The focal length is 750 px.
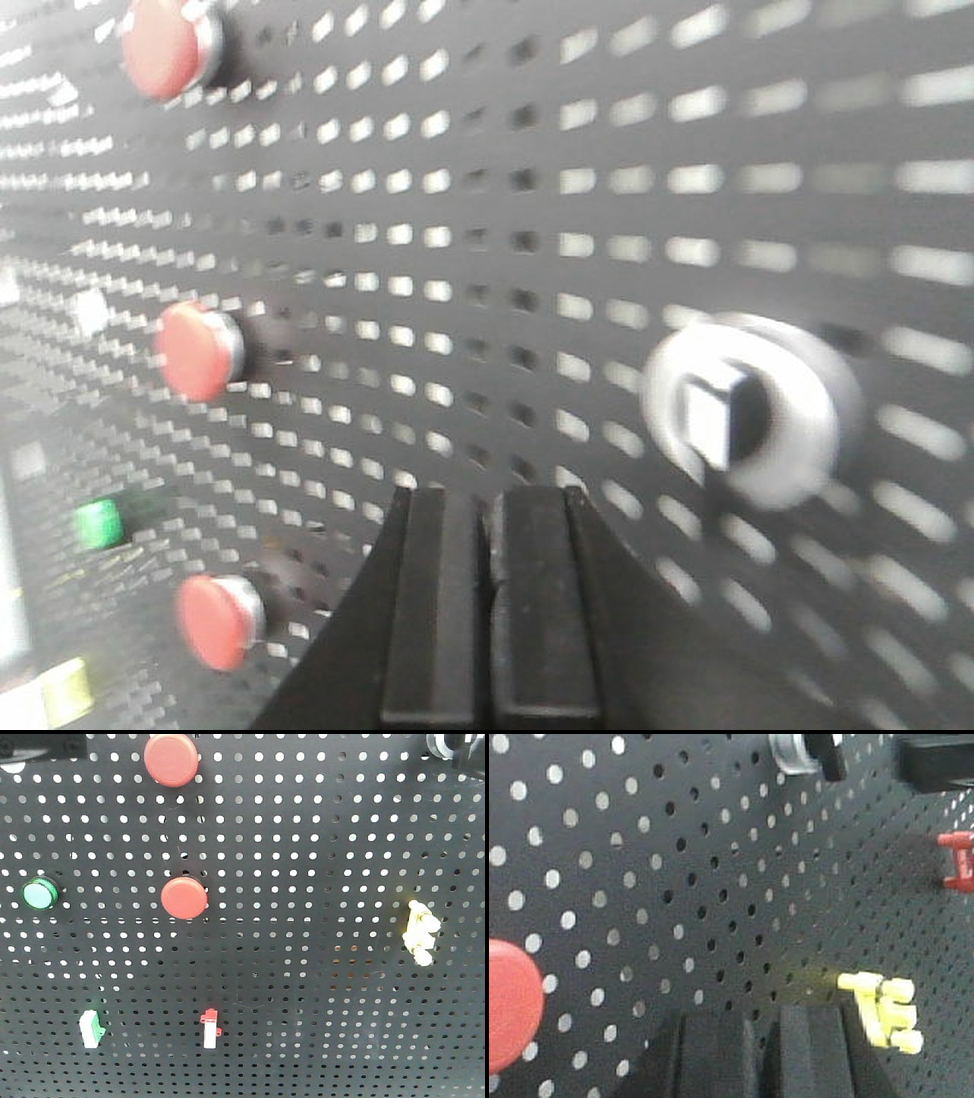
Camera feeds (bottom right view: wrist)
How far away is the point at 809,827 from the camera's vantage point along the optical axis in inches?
15.32

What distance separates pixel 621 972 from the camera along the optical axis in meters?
0.290

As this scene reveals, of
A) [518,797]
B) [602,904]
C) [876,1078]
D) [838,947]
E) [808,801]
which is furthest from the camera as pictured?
[838,947]

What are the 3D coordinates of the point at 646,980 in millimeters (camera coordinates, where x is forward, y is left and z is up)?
(298, 34, -25)

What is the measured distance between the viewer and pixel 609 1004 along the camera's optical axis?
0.930 ft

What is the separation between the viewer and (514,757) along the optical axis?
239 mm

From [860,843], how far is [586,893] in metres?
0.213

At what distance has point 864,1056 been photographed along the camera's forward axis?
0.094m

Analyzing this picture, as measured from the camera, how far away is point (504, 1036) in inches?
9.02

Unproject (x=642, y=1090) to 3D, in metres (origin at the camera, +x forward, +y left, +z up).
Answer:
(0.087, 0.010, -0.020)

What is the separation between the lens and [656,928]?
0.301 m

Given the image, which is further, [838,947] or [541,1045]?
[838,947]

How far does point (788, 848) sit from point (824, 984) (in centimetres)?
8.3

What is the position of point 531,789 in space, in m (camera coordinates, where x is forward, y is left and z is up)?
(0.245, 0.065, 0.042)

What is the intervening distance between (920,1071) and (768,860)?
24.0 centimetres

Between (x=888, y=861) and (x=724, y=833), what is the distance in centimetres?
16.8

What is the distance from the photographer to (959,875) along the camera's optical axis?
20.67 inches

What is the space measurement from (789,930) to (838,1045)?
0.287 meters

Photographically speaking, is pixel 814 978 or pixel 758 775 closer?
pixel 758 775

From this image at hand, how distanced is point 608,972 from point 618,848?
1.83 inches

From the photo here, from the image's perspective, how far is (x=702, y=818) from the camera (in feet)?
1.036

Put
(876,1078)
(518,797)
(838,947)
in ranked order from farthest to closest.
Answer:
(838,947) → (518,797) → (876,1078)

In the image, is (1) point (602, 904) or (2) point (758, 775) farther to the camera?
(2) point (758, 775)
